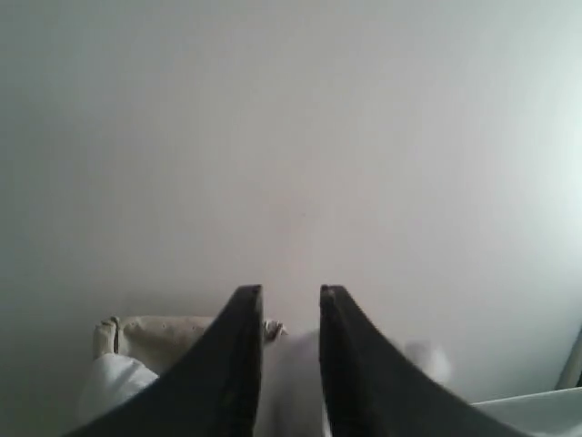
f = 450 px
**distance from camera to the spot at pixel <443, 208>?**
Around 104.0cm.

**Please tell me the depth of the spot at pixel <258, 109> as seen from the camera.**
Around 78.2cm.

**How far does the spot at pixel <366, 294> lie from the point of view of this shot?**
Around 101.9cm.

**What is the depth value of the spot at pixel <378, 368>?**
Around 7.8cm.

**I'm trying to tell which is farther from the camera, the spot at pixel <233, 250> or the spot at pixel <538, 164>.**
The spot at pixel <538, 164>.

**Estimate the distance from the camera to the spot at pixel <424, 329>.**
Around 113.2cm.

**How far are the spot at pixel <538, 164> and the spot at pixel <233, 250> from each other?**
Around 80.6cm.

